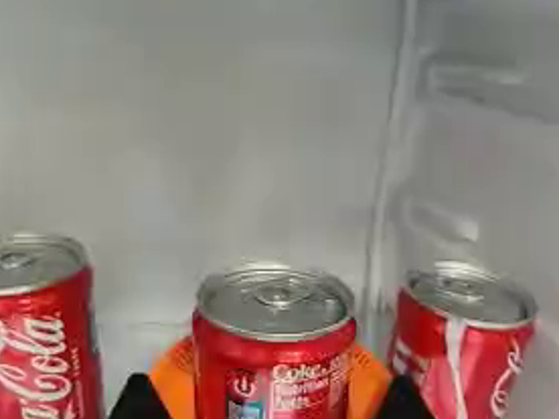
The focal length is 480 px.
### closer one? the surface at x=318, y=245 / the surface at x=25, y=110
surface at x=25, y=110

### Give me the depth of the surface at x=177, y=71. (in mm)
319

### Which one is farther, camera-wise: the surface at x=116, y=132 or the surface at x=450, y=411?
surface at x=116, y=132

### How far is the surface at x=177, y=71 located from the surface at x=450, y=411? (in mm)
252

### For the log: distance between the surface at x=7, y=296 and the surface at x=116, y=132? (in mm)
168

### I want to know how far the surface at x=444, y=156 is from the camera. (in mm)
314

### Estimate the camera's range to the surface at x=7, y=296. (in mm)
175

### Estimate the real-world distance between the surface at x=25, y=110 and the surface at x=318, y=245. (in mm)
218

